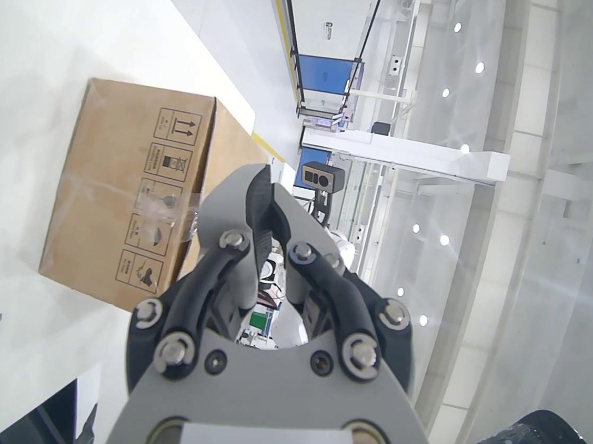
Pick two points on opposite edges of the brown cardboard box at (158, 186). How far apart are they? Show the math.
Physical span ≈ 22.3 cm
Endpoints: (121, 307), (187, 93)
Span in pixels = √((187 - 121)² + (307 - 93)²) = 224 px
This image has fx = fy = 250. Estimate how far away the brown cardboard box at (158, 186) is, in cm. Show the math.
Depth = focal length × physical span / span in pixels = 250 × 22.3 / 224 = 24.9 cm
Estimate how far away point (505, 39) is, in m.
4.303
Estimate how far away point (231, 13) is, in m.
1.939
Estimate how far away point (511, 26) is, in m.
4.195
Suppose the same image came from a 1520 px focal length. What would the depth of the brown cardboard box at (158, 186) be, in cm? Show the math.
Depth = focal length × physical span / span in pixels = 1520 × 22.3 / 224 = 151.3 cm
